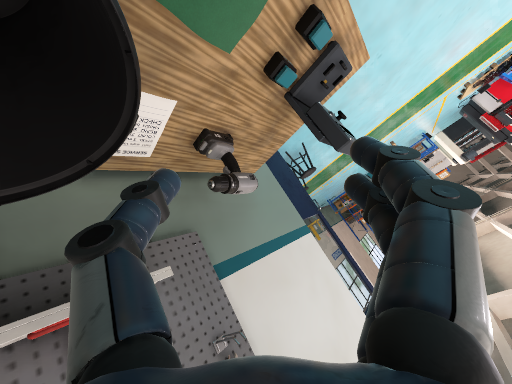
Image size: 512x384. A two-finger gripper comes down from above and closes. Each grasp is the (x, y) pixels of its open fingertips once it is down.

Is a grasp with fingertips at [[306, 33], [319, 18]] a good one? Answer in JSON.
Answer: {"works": false, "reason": "too_narrow"}

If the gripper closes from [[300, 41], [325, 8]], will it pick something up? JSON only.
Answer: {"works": true}

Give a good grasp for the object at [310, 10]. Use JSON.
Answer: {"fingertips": [[302, 45], [328, 13]]}

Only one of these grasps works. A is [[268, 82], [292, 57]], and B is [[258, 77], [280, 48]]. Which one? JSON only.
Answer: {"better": "A", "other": "misses"}

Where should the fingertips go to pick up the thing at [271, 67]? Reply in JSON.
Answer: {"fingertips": [[272, 84], [293, 55]]}

